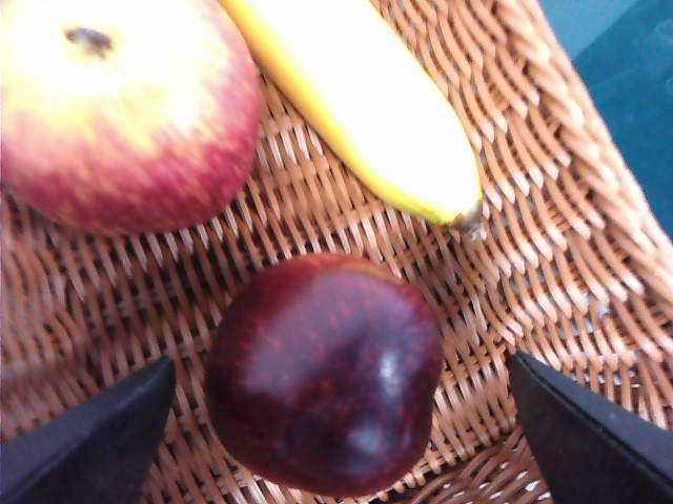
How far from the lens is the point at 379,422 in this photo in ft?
0.35

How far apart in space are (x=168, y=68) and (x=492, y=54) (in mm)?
96

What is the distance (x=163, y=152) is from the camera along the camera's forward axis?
108 millimetres

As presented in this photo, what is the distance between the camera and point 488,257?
0.547ft

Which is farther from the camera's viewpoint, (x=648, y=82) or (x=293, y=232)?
(x=648, y=82)

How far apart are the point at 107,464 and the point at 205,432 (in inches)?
2.52

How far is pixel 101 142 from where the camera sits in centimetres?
10.3

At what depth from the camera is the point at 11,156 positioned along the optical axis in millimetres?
105

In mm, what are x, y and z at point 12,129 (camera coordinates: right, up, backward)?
(-71, 26, -102)

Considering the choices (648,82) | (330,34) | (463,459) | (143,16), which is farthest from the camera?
(648,82)

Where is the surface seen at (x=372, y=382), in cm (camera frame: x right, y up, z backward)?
(0.6, -2.9, -10.8)

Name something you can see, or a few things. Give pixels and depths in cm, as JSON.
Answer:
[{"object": "red-yellow apple", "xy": [126, 109], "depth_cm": 10.3}, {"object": "plum", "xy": [323, 374], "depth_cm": 10.6}, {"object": "woven basket floor", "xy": [548, 240], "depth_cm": 14.8}]

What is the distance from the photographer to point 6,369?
12.7 centimetres

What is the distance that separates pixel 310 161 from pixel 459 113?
0.177 feet

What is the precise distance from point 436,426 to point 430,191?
3.28 inches

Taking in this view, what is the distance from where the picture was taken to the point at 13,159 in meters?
0.10

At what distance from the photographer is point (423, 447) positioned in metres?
0.12

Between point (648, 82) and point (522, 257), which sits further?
point (648, 82)
